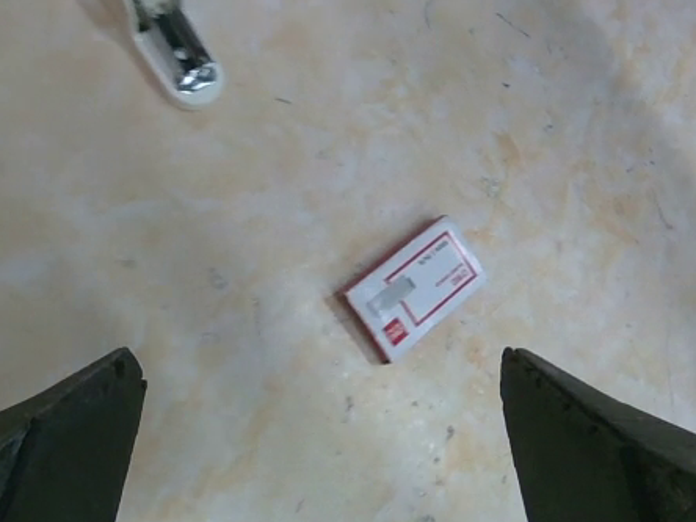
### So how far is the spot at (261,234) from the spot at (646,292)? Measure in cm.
22.9 cm

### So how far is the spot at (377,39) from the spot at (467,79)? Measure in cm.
5.5 cm

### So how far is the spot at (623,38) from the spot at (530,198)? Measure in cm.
13.8 cm

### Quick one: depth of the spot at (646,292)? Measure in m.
0.357 m

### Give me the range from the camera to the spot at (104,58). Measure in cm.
25.9 cm

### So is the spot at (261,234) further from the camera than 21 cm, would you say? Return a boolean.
true

